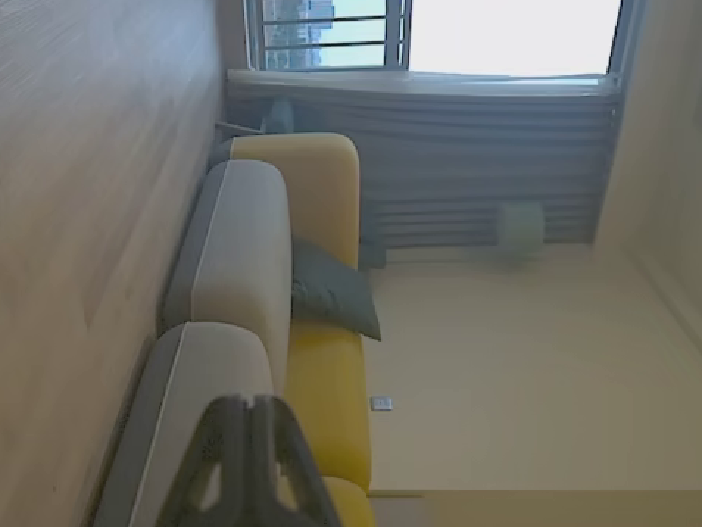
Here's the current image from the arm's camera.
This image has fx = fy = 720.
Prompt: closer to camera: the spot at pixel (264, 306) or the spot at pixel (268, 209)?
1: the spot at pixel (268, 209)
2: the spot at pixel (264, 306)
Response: 2

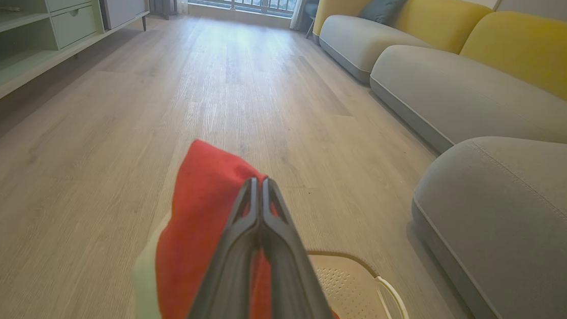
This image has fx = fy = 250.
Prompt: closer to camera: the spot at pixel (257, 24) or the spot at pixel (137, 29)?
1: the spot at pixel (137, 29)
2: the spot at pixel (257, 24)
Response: 1

